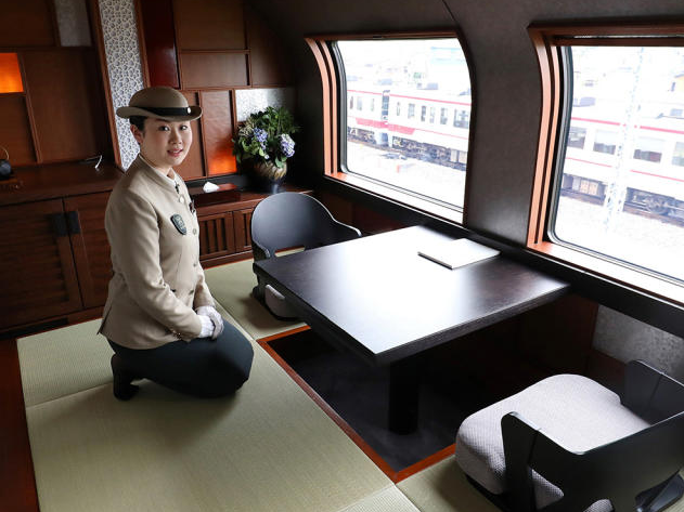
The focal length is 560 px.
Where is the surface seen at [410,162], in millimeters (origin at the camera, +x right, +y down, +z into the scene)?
(485, -648, 3944)

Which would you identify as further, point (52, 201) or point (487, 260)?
point (52, 201)

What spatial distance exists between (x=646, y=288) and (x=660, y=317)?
0.15 metres

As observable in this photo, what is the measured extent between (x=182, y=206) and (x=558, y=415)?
5.67ft

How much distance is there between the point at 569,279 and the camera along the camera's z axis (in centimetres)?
260

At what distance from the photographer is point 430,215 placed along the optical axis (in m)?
3.46

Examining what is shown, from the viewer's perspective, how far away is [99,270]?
145 inches

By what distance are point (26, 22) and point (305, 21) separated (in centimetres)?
172

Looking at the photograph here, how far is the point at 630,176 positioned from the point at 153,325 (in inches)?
87.0

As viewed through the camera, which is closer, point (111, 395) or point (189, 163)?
point (111, 395)

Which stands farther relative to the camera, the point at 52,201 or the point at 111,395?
the point at 52,201

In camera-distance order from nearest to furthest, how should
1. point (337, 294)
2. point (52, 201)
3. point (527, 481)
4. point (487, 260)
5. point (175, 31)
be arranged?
1. point (527, 481)
2. point (337, 294)
3. point (487, 260)
4. point (52, 201)
5. point (175, 31)

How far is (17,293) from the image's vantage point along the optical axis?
3449mm

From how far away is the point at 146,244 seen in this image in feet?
7.32

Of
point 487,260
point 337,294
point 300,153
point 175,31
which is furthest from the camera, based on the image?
point 300,153

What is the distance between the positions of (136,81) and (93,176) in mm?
792

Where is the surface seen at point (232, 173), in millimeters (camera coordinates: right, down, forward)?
(-883, -670, 4754)

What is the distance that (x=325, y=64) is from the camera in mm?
4360

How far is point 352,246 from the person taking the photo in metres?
3.04

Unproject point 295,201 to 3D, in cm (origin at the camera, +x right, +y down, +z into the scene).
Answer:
(-29, -34, 365)

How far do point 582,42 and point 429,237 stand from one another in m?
1.28

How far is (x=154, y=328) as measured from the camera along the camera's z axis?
2399 mm

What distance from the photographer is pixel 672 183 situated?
92.0 inches
